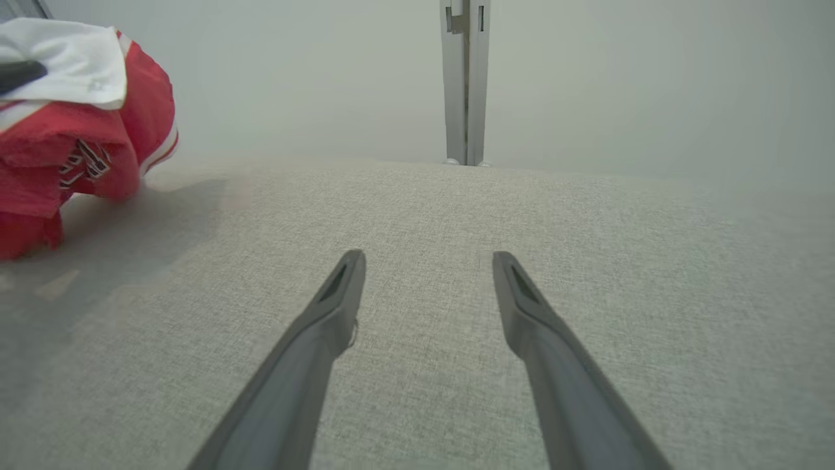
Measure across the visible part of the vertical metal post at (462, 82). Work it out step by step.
Physical size ≈ 7.9 cm
Endpoints: (443, 82), (487, 82)
Apparent size = 487 − 443 = 44 px
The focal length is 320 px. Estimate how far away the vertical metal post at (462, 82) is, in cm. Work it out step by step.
Depth = focal length × physical size ÷ apparent size = 320 × 7.9 ÷ 44 = 57.5 cm
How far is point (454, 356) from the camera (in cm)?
16.5
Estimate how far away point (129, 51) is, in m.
0.24
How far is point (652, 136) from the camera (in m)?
0.53
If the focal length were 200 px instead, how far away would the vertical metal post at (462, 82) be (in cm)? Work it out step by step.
Depth = focal length × physical size ÷ apparent size = 200 × 7.9 ÷ 44 = 35.9 cm
